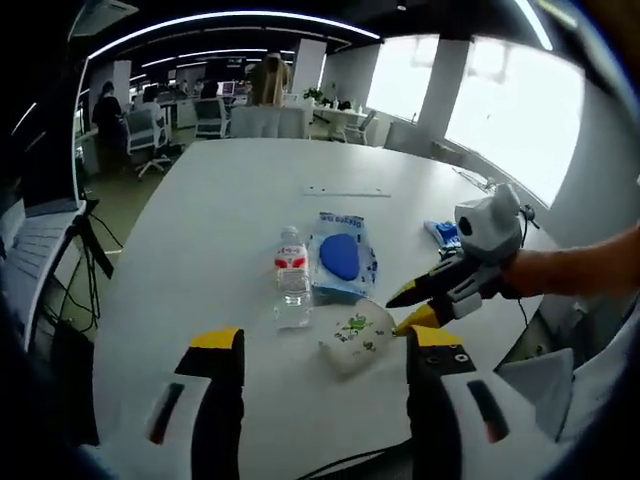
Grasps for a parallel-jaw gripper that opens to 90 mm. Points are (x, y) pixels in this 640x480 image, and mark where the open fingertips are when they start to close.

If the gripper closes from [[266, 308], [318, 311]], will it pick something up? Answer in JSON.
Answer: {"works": false, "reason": "off_balance"}

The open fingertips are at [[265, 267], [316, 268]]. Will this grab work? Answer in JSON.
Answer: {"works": true}

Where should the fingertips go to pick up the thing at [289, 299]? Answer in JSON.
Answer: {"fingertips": [[268, 269], [313, 270]]}

